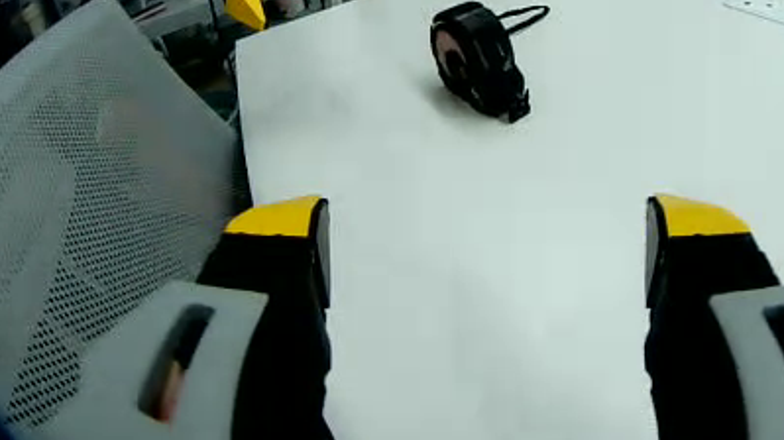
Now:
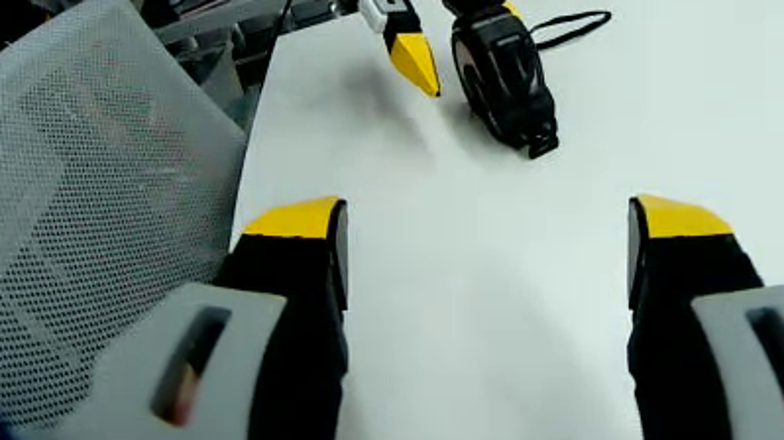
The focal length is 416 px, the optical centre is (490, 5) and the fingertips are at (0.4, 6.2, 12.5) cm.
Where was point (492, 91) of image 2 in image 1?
[474, 70]
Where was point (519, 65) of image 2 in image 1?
[498, 47]
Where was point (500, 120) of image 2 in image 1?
[482, 94]
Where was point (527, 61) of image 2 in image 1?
[503, 44]
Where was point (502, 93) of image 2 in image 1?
[483, 70]
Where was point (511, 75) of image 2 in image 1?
[492, 55]
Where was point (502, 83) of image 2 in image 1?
[484, 62]
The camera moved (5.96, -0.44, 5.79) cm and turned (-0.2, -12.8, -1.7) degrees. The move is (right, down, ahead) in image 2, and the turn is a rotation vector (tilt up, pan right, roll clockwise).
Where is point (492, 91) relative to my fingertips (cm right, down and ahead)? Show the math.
Match in image 1: (474, 70)
Lens distortion: small
With the camera's turn undone = (474, 70) rotated by (0.2, 12.8, 1.7) degrees = (566, 70)
Shift in x = 566 − 492 = 74 px
Pixels from centre = 566 − 490 = 76 px
Depth = (focal length × move right − pixels from centre × move ahead) / shift = (416 × 5.96 − 76 × 5.79) / 74 = (2479.36 − 440.04) / 74 = 2039.32 / 74 = 27.6 cm
Right of the camera = (x − centre x) × depth / focal length = (492 − 490) × 27.6 / 416 = 0.1 cm
Down from the camera = (y − centre y) × depth / focal length = (91 − 5) × 27.6 / 416 = 5.7 cm
Offset = (right, down, depth) − fingertips = (0.1, 5.7, 27.6) − (0.4, 6.2, 12.5) = (-0.3, -0.5, 15.1) cm
Between the fingers? no
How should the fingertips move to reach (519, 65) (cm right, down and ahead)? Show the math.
Match in image 1: (498, 47)
Lens distortion: small
With the camera's turn undone = (498, 47) rotated by (0.2, 12.8, 1.7) degrees = (592, 48)
Shift in x = 592 − 519 = 73 px
Pixels from centre = 592 − 490 = 102 px
Depth = (focal length × move right − pixels from centre × move ahead) / shift = (416 × 5.96 − 102 × 5.79) / 73 = (2479.36 − 590.58) / 73 = 1888.78 / 73 = 25.9 cm
Right of the camera = (x − centre x) × depth / focal length = (519 − 490) × 25.9 / 416 = 1.8 cm
Down from the camera = (y − centre y) × depth / focal length = (65 − 5) × 25.9 / 416 = 3.7 cm
Offset = (right, down, depth) − fingertips = (1.8, 3.7, 25.9) − (0.4, 6.2, 12.5) = (1.4, -2.5, 13.4) cm
Between the fingers? no
